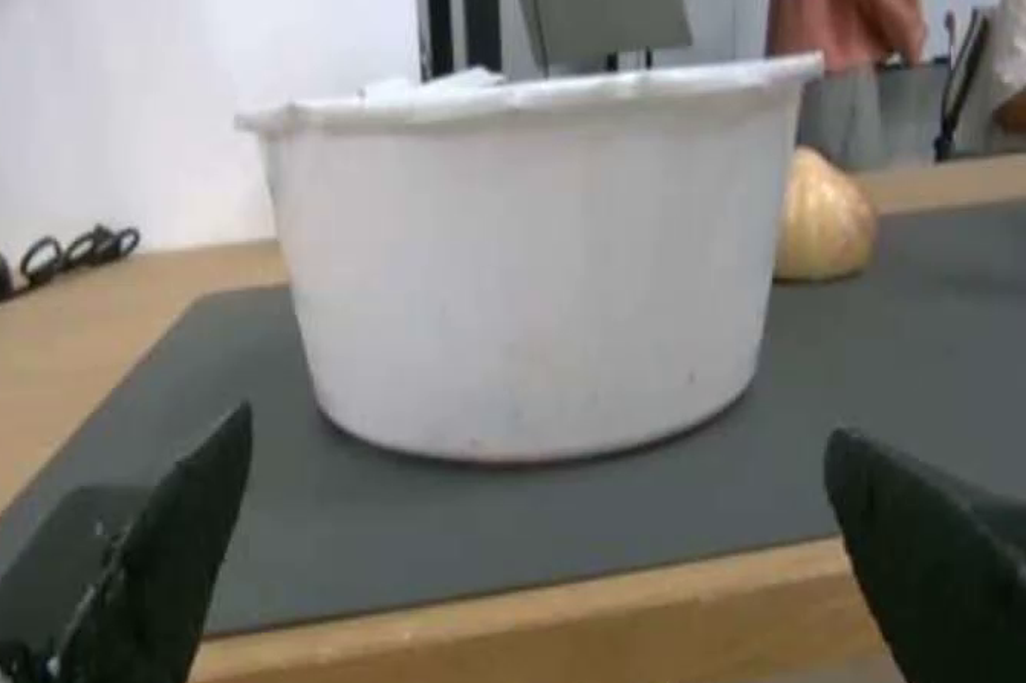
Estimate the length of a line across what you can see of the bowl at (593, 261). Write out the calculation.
Real size ~ 18.4 cm
Edges: (290, 275), (774, 254)
Size in the image = sqrt((774 - 290)**2 + (275 - 254)**2) = 484 px
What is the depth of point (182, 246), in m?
0.80
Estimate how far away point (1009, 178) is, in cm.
74.8
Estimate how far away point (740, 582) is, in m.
0.21
